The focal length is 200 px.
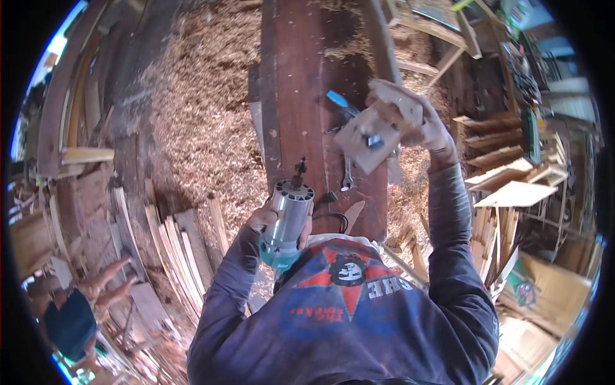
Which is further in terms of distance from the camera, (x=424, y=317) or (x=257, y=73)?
(x=257, y=73)

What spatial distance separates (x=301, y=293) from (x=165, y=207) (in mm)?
1534

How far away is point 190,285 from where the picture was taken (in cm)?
129.8

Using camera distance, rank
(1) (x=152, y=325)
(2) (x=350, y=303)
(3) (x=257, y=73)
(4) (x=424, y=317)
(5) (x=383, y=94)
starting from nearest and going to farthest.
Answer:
(4) (x=424, y=317) < (5) (x=383, y=94) < (2) (x=350, y=303) < (3) (x=257, y=73) < (1) (x=152, y=325)

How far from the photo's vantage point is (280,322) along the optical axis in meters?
0.238

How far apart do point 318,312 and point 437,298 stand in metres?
0.202

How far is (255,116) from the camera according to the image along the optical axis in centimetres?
63.3

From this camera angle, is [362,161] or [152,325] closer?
[362,161]

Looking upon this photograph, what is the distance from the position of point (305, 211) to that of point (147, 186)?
1.681 meters

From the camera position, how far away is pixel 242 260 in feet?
1.273

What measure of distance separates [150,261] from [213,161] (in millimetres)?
1282

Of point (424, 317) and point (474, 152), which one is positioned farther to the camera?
point (474, 152)

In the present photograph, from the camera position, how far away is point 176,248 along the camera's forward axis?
4.109 feet

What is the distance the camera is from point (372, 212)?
2.174 ft

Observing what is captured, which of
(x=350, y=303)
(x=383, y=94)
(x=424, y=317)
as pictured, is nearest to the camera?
(x=424, y=317)

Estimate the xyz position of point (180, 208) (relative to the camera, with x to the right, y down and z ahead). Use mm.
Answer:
(-1031, 95, 1324)

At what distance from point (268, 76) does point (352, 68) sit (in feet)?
0.972

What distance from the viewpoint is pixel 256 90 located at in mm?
573

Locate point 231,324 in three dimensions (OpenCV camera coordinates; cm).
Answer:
(-12.2, 20.0, 24.5)

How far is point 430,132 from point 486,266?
7.404 ft

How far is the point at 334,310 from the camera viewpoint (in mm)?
252

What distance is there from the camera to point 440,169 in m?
0.297

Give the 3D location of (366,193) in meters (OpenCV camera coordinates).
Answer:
(0.193, -0.010, 0.652)
